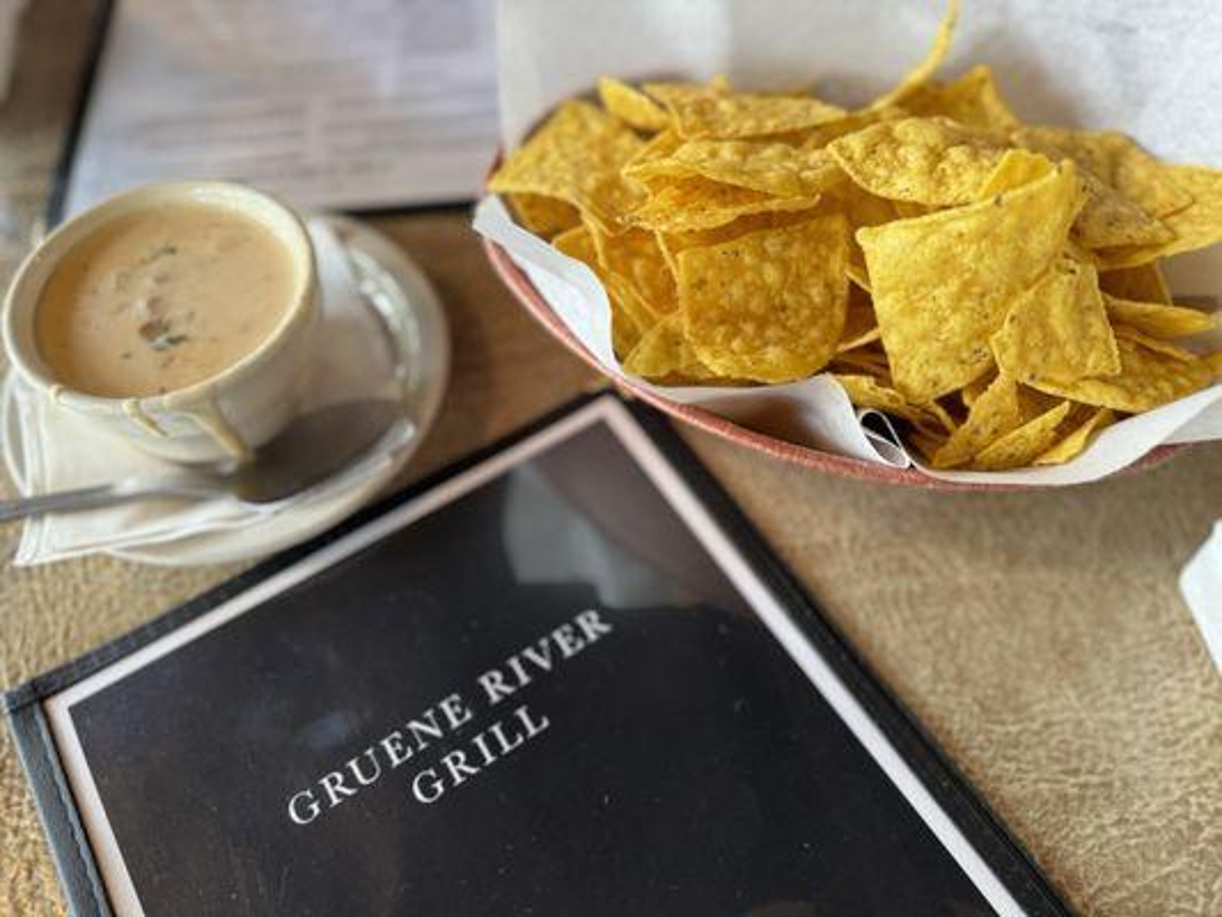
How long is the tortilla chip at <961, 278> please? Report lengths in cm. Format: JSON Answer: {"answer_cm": 6.8}
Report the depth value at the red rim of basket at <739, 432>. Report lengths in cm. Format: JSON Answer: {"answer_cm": 40.0}
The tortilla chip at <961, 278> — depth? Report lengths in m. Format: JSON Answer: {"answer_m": 0.391}
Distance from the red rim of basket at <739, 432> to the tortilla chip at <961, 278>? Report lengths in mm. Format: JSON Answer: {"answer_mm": 69}
